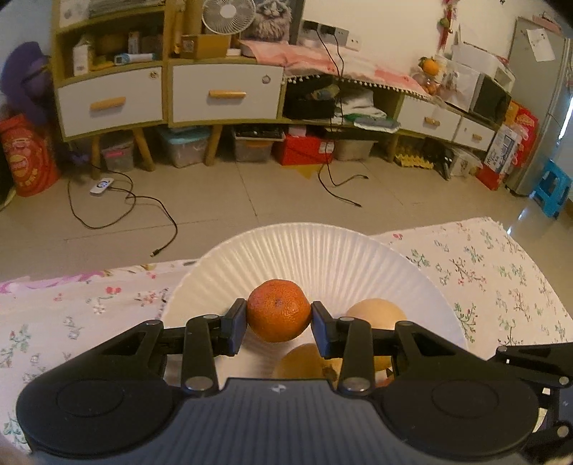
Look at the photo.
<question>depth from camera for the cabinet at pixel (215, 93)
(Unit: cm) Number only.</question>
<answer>72.9</answer>
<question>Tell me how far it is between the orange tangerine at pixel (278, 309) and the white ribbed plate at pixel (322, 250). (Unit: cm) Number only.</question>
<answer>9.0</answer>
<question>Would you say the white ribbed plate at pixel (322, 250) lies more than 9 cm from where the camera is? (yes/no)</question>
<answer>yes</answer>
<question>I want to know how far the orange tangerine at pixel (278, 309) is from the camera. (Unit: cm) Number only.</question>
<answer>13.7</answer>
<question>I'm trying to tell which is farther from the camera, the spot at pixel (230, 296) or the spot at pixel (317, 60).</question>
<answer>spot at pixel (317, 60)</answer>
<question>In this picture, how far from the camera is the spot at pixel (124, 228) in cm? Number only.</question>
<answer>67.1</answer>
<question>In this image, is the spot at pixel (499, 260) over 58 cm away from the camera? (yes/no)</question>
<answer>no</answer>
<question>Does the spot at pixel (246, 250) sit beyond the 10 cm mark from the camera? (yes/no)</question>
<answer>yes</answer>
